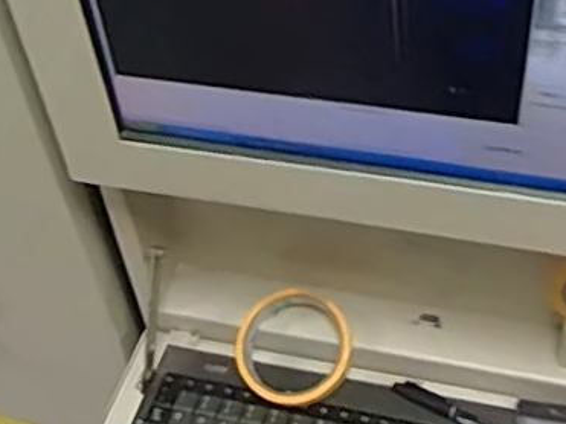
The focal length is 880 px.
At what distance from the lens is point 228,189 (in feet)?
2.023

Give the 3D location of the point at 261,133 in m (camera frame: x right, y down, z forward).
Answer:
(-0.013, -0.050, 0.557)

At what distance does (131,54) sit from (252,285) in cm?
29.8

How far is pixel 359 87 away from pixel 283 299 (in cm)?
27.3

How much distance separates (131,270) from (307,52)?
0.269 metres

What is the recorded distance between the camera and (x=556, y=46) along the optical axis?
0.432 metres

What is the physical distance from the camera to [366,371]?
712mm

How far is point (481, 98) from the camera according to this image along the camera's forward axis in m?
0.468

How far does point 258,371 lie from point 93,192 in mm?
193

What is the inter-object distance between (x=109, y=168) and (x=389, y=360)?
0.271m

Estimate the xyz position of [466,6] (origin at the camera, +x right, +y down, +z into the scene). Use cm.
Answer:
(9.1, -10.2, 43.1)

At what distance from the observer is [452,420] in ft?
2.194

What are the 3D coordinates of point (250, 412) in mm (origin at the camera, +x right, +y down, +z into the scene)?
(-24, 154, 692)

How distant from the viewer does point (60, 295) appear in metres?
1.425

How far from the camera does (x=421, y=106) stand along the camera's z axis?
478mm

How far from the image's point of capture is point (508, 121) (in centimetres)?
47.4

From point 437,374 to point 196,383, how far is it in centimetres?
19.2

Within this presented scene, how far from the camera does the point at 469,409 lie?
678mm
